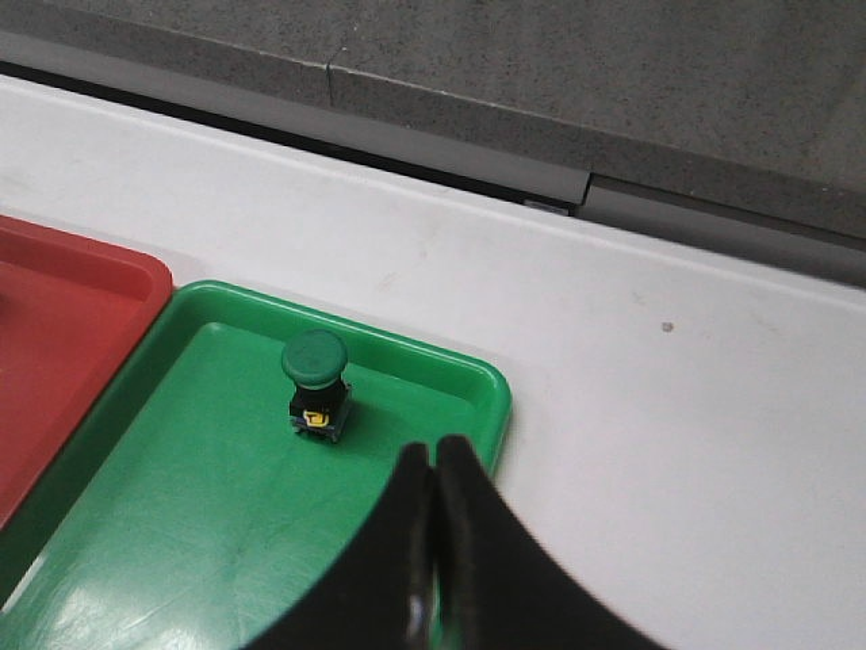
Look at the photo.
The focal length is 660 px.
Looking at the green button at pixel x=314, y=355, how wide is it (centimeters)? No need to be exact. 4
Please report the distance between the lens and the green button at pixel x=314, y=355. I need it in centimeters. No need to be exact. 39
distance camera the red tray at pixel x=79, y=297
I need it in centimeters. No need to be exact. 50
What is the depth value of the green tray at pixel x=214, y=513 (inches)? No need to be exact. 16
